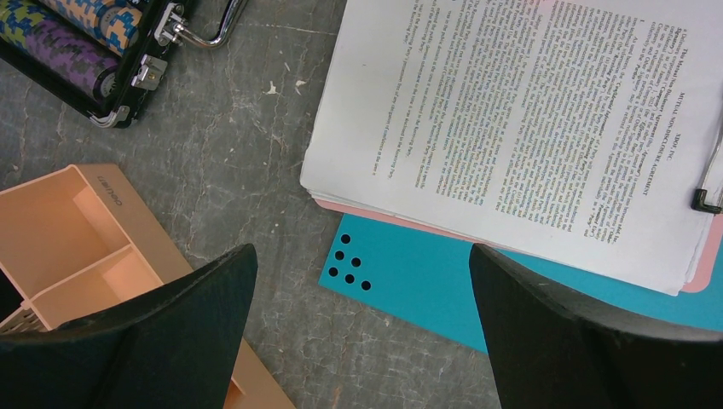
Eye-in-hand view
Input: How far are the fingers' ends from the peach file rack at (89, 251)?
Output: 31.6 cm.
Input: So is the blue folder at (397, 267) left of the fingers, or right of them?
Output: Right.
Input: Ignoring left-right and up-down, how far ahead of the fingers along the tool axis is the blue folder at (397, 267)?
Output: 7.3 cm.
